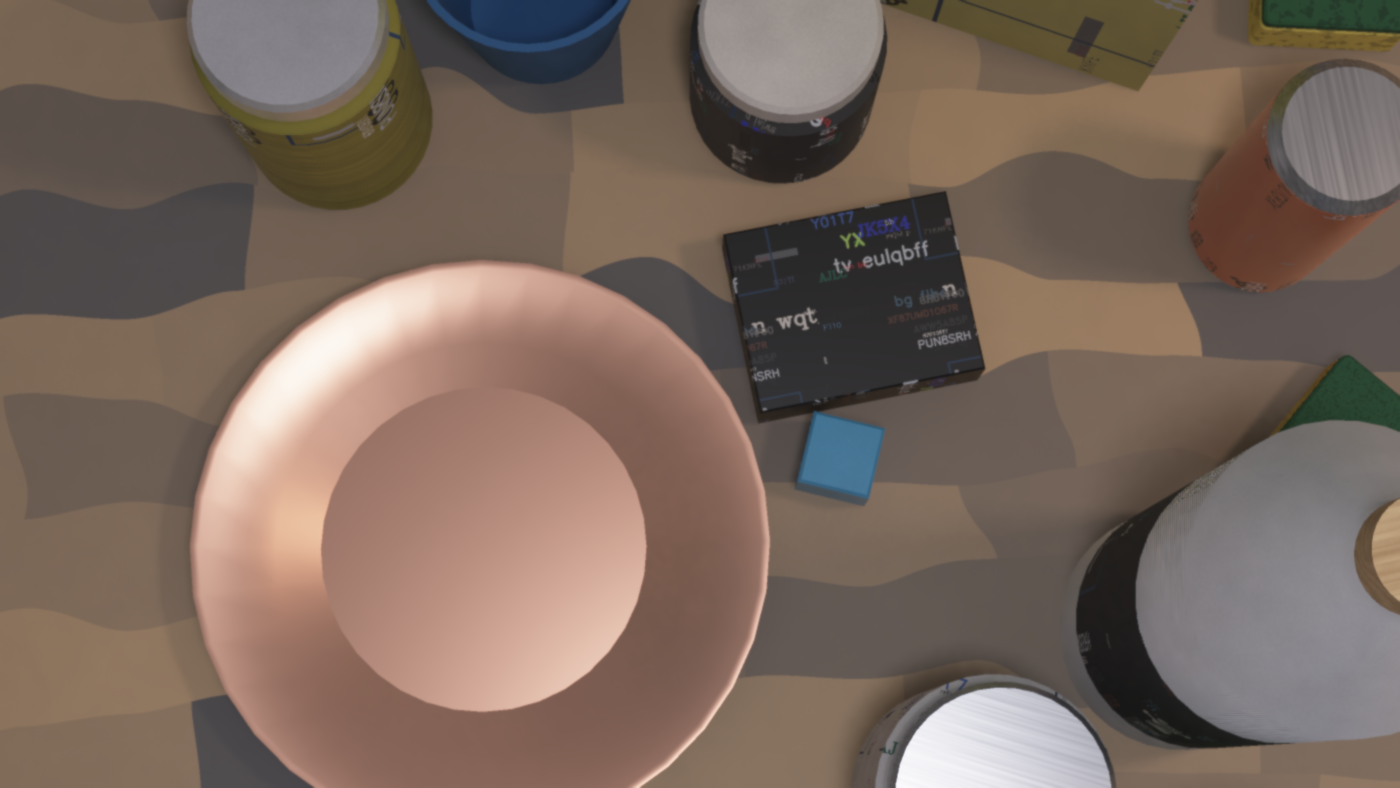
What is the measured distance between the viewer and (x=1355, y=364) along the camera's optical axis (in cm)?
89.2

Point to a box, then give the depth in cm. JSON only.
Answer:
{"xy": [852, 307], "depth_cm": 89.1}

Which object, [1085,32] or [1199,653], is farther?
[1085,32]

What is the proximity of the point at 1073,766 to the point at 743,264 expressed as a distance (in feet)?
0.77

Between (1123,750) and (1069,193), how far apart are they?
0.21 m

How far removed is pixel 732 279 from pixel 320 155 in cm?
15.8

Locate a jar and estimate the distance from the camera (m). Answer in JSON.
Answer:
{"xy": [784, 82], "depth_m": 0.835}

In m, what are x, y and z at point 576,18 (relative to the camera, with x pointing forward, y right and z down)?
(0.932, -0.047, -0.144)

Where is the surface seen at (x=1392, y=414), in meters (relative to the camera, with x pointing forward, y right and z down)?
(0.889, 0.253, 0.007)

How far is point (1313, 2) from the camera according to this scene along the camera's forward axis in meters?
0.91

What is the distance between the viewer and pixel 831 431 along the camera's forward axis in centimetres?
88.4

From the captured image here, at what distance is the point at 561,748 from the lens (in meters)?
0.88

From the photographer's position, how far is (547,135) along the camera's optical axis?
92.9 centimetres

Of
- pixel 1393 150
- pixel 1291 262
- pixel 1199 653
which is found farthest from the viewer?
pixel 1291 262

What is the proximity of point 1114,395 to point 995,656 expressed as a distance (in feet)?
0.35

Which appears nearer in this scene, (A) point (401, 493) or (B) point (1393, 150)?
(B) point (1393, 150)

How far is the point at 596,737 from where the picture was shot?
34.68 inches

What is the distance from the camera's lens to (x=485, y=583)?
35.34 inches

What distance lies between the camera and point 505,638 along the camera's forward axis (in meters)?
0.89
